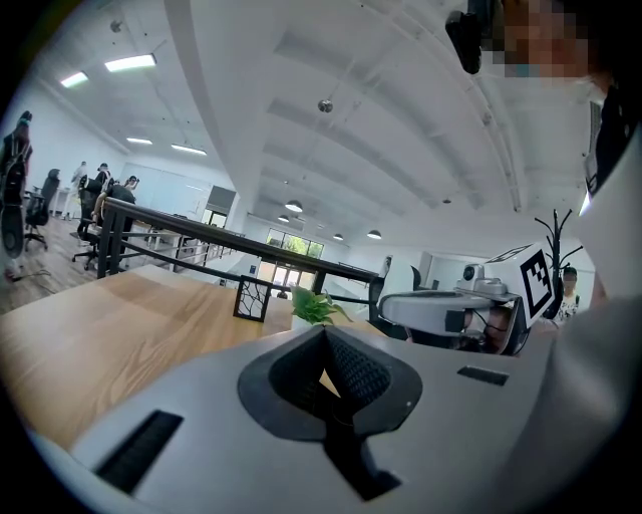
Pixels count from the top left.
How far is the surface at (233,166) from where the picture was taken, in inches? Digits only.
100.1
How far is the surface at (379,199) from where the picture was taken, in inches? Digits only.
190.4
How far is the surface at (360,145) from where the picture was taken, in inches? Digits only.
116.8
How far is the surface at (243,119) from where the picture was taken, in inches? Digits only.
68.2
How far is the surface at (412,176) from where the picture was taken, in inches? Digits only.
133.2
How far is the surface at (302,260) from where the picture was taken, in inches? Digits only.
36.4
